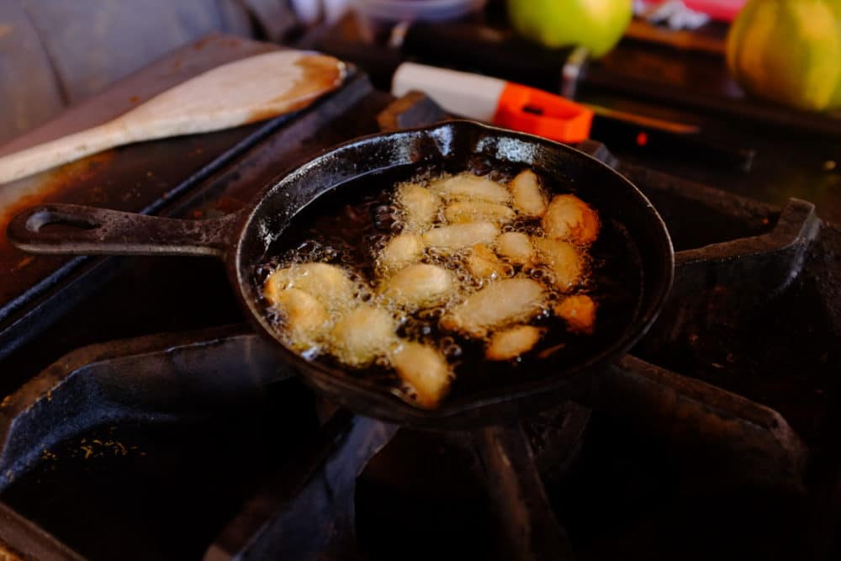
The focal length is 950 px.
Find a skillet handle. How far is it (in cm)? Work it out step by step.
Pixel: (117, 233)
Opposite edges: (7, 228), (235, 236)
Size in the image = √((235 − 7)² + (236 − 228)²) = 228 px
Physical size ≈ 8.8 cm
Depth = focal length × physical size / size in the image = 950 × 8.8 / 228 = 36.7 cm
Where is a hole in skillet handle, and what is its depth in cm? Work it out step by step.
Pixel: (59, 220)
Opposite edges: (26, 219), (101, 222)
Size in the image = √((101 − 26)² + (222 − 219)²) = 75 px
Physical size ≈ 3.0 cm
Depth = focal length × physical size / size in the image = 950 × 3.0 / 75 = 38.0 cm
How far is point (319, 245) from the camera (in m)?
0.393
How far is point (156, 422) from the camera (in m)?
0.390
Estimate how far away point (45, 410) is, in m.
0.365
